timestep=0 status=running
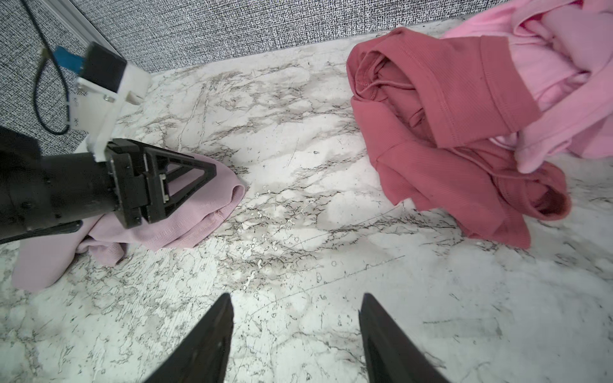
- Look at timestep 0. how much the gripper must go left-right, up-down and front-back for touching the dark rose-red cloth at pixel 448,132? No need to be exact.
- The move is 14 centimetres right, 4 centimetres up and 13 centimetres forward.
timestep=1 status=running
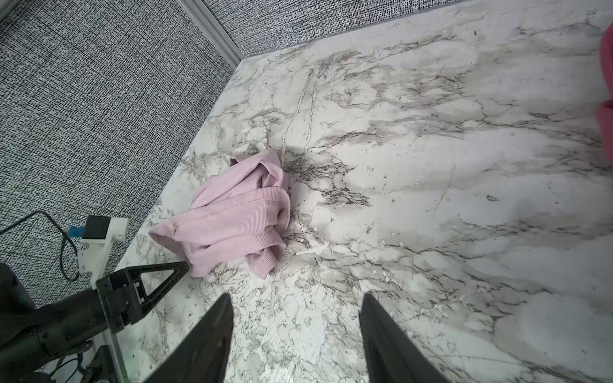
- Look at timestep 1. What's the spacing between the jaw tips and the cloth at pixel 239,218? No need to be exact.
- Distance is 21 centimetres.
